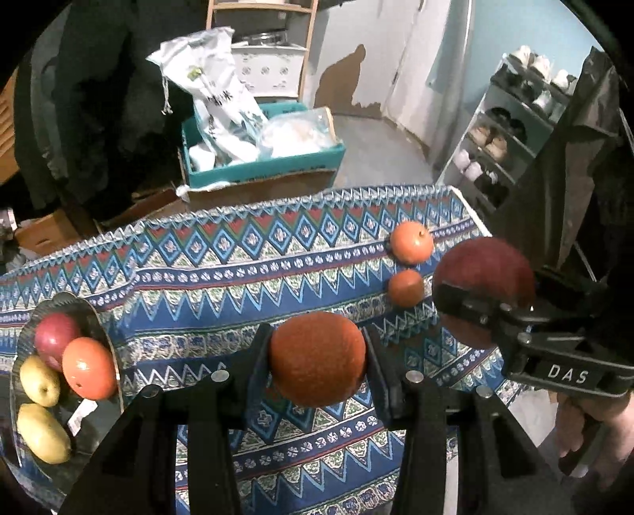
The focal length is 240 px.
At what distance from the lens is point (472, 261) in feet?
0.375

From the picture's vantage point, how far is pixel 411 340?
0.283m

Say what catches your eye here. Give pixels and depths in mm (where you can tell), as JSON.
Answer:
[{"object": "fruit bowl", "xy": [85, 307]}, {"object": "orange", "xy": [317, 359], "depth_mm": 88}]

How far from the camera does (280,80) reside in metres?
0.548

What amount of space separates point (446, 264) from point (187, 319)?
241mm

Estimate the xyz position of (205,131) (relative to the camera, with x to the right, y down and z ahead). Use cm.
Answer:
(-23.4, -28.9, 42.0)

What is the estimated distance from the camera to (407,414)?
60 mm

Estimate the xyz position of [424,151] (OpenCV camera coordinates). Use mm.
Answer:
(763, -809, 1440)

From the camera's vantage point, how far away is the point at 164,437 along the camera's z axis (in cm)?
4.9

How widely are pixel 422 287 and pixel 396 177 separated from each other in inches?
41.32

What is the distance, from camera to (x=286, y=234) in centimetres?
31.6

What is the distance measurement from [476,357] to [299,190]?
0.497 metres

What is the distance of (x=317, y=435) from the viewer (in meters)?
0.198

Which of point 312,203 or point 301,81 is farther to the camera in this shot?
point 301,81

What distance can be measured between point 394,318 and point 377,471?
0.190 m

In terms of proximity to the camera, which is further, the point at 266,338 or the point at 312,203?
the point at 312,203

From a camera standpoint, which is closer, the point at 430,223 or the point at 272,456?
the point at 272,456

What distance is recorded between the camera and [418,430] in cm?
4.9
